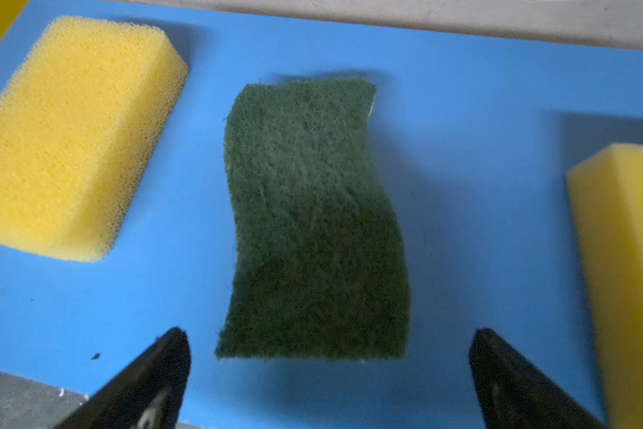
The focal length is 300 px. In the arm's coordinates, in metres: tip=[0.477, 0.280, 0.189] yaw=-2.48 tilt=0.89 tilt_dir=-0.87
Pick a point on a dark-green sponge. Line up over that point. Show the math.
Dark-green sponge: at (321, 299)
Where the gripper would land: (328, 338)
Error right in the image: about -0.003 m
Error up in the image: about 0.012 m
Image right, in the arm's axes = (cos(yaw), sin(yaw)) = (cos(-2.48), sin(-2.48)) = (-0.789, -0.614)
Image up, in the arm's axes = (-sin(yaw), cos(yaw)) = (0.614, -0.789)
Move = error right * image right + error up * image up = -0.003 * (-0.789, -0.614) + 0.012 * (0.614, -0.789) = (0.010, -0.008) m
Target = tip + move = (0.477, 0.280) + (0.010, -0.008) = (0.487, 0.272) m
Length of the move = sqrt(0.010^2 + (-0.008)^2) = 0.013 m
Already lined up (within 0.02 m)? 0.013 < 0.02, so yes
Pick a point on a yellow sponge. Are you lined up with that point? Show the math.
Yellow sponge: at (35, 190)
Where the gripper would land: (328, 338)
Error right in the image: about -0.125 m
Error up in the image: about 0.054 m
Image right, in the arm's axes = (cos(yaw), sin(yaw)) = (cos(-2.48), sin(-2.48)) = (-0.789, -0.614)
Image up, in the arm's axes = (-sin(yaw), cos(yaw)) = (0.614, -0.789)
Move = error right * image right + error up * image up = -0.125 * (-0.789, -0.614) + 0.054 * (0.614, -0.789) = (0.132, 0.034) m
Target = tip + move = (0.477, 0.280) + (0.132, 0.034) = (0.609, 0.314) m
Length of the move = sqrt(0.132^2 + 0.034^2) = 0.136 m
Lined up (within 0.02 m)? 0.136 >= 0.02, so no
